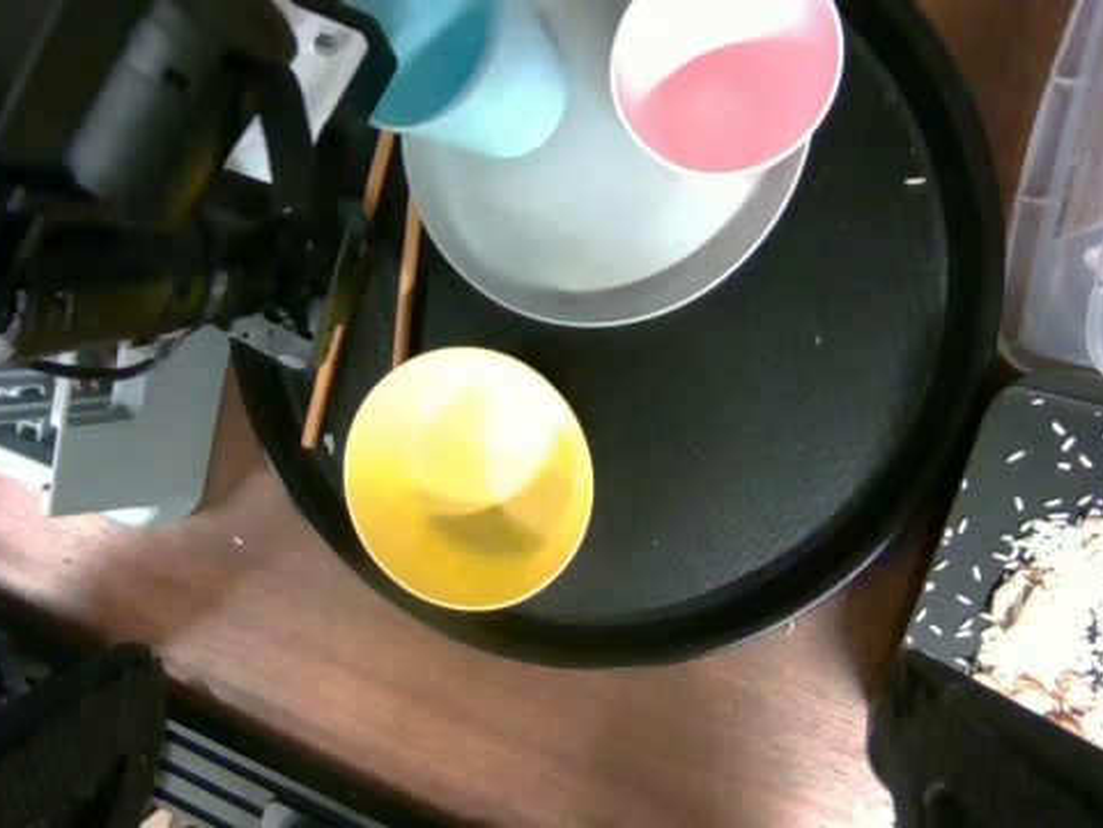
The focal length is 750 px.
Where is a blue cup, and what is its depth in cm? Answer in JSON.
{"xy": [472, 100], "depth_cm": 28.0}
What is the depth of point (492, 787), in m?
0.41
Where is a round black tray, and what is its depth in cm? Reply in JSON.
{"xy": [775, 403], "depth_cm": 34.5}
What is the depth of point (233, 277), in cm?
26.2
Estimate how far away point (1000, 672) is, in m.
0.33
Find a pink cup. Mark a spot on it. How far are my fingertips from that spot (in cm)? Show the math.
Where the fingertips would meet: pixel (513, 685), depth ≈ 9.5 cm
Pink cup: pixel (729, 65), depth ≈ 27.3 cm
Ahead = object depth − fingertip depth = 27.3 − 9.5 = 17.8 cm
Right of the fingertips ≈ 7.9 cm
Down from the fingertips ≈ -16.2 cm
Straight-line distance = √(ahead² + right² + down²) = √(17.8² + 7.9² + (-16.2)²) = 25.3 cm
